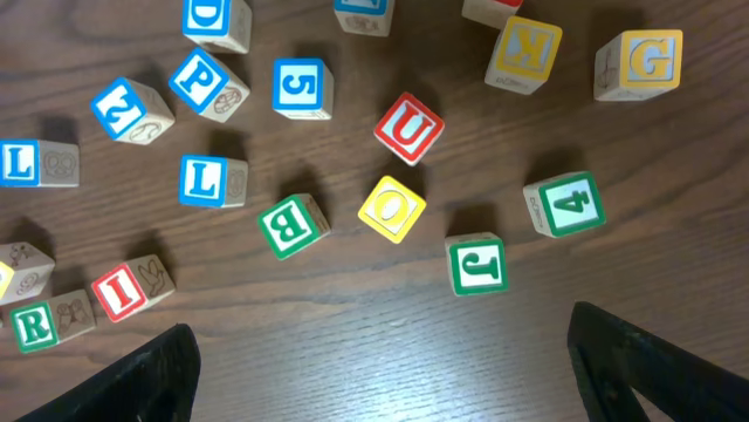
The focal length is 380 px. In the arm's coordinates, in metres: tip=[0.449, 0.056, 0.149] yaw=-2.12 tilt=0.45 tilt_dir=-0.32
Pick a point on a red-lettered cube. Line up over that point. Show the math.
Red-lettered cube: at (410, 129)
Spot straight below the gripper: (398, 265)
Error right in the image ≈ 0.007 m
Error up in the image ≈ 0.082 m
Image right, in the arm's axes = (cos(yaw), sin(yaw)) = (cos(-2.12), sin(-2.12)) = (-0.522, -0.853)
Image up, in the arm's axes = (-sin(yaw), cos(yaw)) = (0.853, -0.522)
Move = error right × image right + error up × image up = 0.007 × (-0.522, -0.853) + 0.082 × (0.853, -0.522) = (0.066, -0.049) m
New position = tip + move = (0.449, 0.056) + (0.066, -0.049) = (0.515, 0.007) m
Distance to move = √(0.066² + (-0.049)²) = 0.082 m
Already lined up (within 0.02 m)? 0.082 ≥ 0.02, so no
